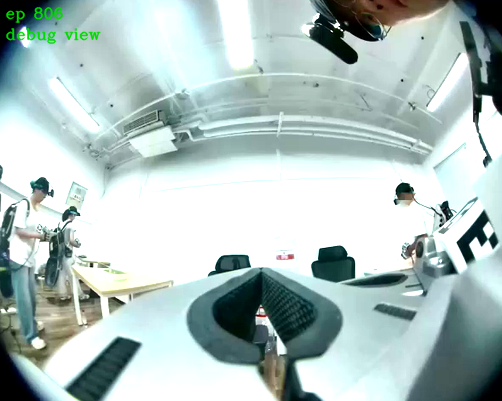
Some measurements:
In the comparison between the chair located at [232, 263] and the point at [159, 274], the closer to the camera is the chair located at [232, 263].
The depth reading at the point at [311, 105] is 167 centimeters.
